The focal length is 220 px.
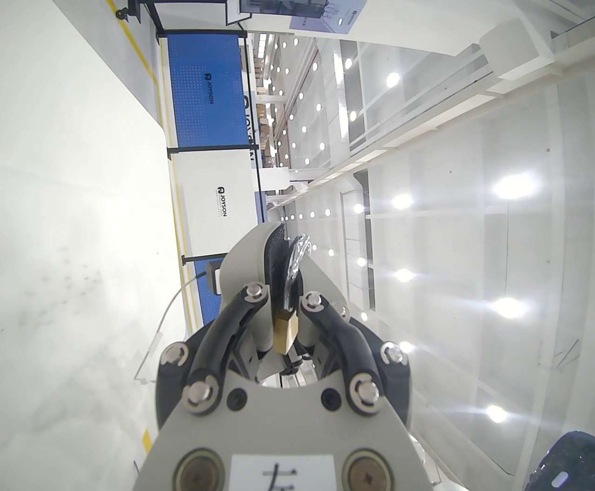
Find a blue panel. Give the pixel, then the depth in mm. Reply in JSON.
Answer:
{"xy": [205, 88], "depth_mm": 2680}

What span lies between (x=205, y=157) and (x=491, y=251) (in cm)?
403.4

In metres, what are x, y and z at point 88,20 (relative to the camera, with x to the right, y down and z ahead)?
(-1.244, -1.393, 1.170)

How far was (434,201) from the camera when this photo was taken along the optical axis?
139.77 inches

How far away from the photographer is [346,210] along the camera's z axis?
17.950 feet

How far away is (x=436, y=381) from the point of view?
3.888 meters

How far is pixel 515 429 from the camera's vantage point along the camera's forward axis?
2.741m

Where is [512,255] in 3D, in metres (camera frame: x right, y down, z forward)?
(2.887, 0.132, 2.695)

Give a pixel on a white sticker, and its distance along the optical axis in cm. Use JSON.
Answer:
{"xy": [283, 471], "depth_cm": 4.6}

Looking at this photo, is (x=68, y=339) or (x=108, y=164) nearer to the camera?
(x=68, y=339)

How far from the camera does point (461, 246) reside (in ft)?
10.695

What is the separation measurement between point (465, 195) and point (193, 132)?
3853 millimetres

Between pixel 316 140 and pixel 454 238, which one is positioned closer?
pixel 454 238

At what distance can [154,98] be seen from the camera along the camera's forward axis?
2362mm

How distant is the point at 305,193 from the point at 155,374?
6.773 m

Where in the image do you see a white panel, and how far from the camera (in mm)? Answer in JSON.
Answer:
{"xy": [218, 205], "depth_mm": 2903}

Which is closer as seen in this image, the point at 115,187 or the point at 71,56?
the point at 71,56

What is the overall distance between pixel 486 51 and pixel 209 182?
3.563 m

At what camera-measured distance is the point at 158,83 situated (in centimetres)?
247.2

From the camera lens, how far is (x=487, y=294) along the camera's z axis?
3017 millimetres
